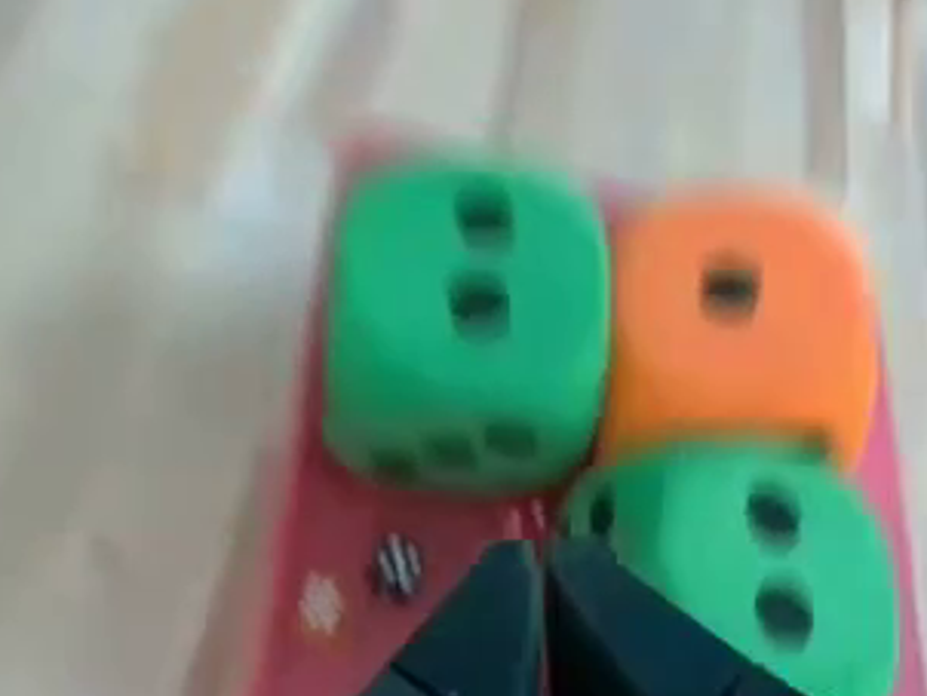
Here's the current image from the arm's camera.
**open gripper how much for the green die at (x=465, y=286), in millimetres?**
74 millimeters

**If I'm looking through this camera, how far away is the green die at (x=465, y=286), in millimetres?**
266 millimeters

